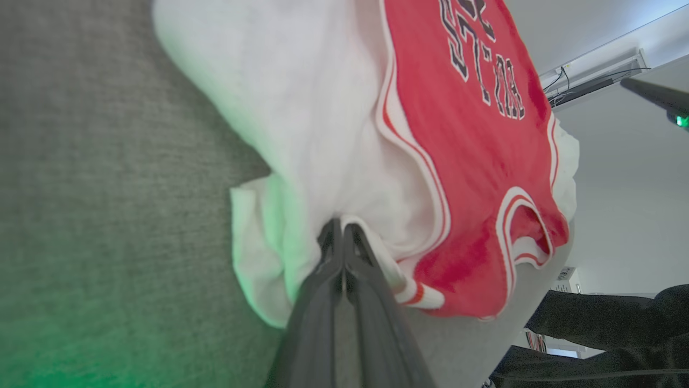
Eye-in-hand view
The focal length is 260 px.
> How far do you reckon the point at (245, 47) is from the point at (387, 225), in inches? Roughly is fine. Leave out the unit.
3
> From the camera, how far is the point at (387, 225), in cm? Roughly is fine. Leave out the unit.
11
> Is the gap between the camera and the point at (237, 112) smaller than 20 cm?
Yep.
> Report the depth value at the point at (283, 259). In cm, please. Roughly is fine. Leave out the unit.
8
